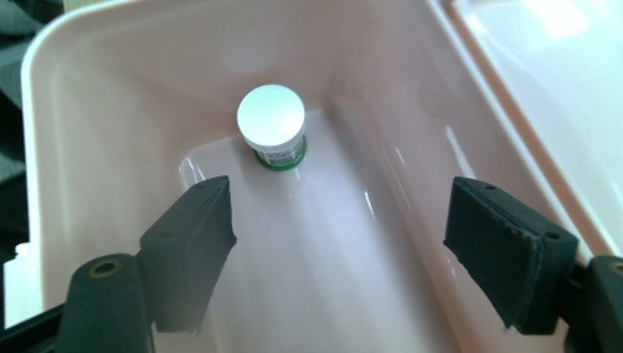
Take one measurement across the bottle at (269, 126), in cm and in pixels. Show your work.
Physical size: about 3.8 cm
Endpoints: (238, 126), (304, 126)
Apparent size = 304 - 238 = 66 px
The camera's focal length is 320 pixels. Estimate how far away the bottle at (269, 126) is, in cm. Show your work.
Depth = focal length * physical size / apparent size = 320 * 3.8 / 66 = 18.4 cm
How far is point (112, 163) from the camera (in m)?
0.154
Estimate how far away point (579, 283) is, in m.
0.066
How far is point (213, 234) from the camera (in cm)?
8.3
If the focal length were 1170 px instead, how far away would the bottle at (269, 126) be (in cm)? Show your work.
Depth = focal length * physical size / apparent size = 1170 * 3.8 / 66 = 67.4 cm
